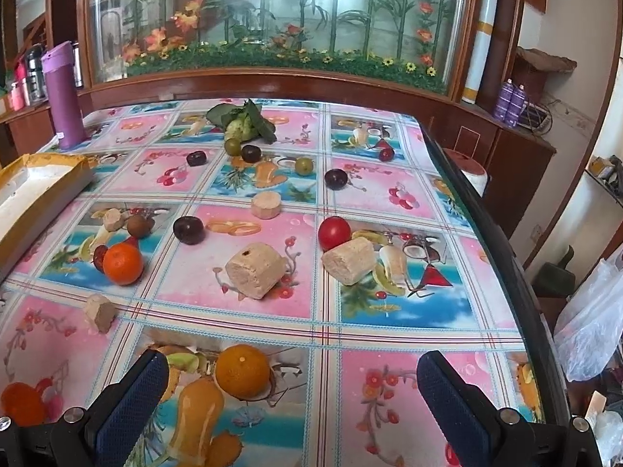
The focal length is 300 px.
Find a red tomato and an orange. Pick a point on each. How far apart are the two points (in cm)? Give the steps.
Red tomato: pixel (334, 232), depth ≈ 25.0 cm
Orange: pixel (240, 365), depth ≈ 15.9 cm
Offset across the image ≈ 10.7 cm
Depth offset = 25.0 − 15.9 = 9.1 cm
Straight-line distance = √(offset across the image² + depth offset²) = √(10.7² + 9.1²) = 14.0 cm
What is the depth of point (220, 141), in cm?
43.3
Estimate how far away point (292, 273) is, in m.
0.246
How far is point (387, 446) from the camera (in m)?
0.149
